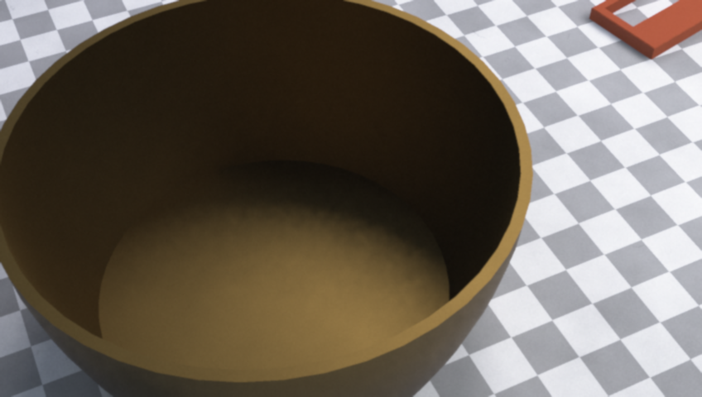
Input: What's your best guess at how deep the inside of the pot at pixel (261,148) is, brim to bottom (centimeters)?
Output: roughly 8.9 centimeters
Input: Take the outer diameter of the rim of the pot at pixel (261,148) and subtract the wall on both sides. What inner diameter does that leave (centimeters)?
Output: roughly 20.4 centimeters
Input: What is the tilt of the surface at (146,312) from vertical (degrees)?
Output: roughly 90 deg
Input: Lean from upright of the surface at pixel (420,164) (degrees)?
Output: roughly 19 deg
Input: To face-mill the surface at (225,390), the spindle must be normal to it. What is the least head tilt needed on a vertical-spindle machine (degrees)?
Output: roughly 86 deg
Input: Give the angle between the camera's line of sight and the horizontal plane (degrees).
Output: roughly 48 deg
